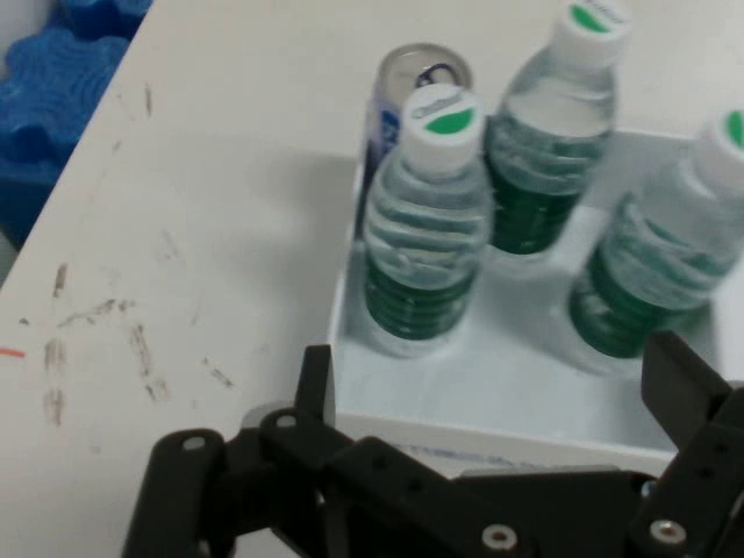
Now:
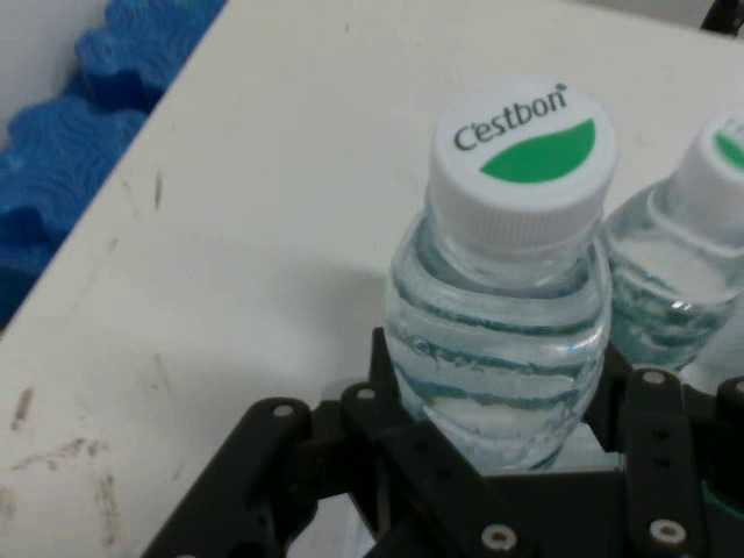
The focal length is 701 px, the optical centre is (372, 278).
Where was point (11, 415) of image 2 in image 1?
[52, 286]
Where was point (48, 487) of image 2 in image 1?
[90, 337]
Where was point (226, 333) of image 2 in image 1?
[220, 213]
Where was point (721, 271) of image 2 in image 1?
[591, 110]
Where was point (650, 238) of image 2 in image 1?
[538, 92]
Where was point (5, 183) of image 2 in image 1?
[10, 105]
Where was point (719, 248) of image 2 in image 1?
[586, 94]
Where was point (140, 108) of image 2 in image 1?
[120, 34]
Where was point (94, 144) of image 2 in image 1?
[84, 68]
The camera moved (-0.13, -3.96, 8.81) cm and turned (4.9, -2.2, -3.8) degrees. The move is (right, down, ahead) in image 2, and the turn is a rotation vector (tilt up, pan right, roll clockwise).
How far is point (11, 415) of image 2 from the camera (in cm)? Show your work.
Same point in image 1: (52, 286)
Lens distortion: small
With the camera's turn undone = (52, 286) rotated by (-4.9, 2.2, 3.8) degrees = (81, 325)
Shift in y = 325 − 415 = -90 px
Pixels from centre = 325 − 278 = 47 px
Depth = (focal length × move down − pixels from centre × move ahead) ÷ shift = (701 × (-3.96) − 47 × 8.81) ÷ (-90) = (-2775.96 − 414.07) ÷ (-90) = -3190.03 ÷ (-90) = 35.4 cm
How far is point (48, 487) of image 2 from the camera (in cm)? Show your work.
Same point in image 1: (90, 337)
Lens distortion: small
With the camera's turn undone = (90, 337) rotated by (-4.9, 2.2, 3.8) degrees = (113, 379)
Shift in y = 379 − 487 = -108 px
Pixels from centre = 379 − 278 = 101 px
Depth = (focal length × move down − pixels from centre × move ahead) ÷ shift = (701 × (-3.96) − 101 × 8.81) ÷ (-108) = (-2775.96 − 889.81) ÷ (-108) = -3665.77 ÷ (-108) = 33.9 cm
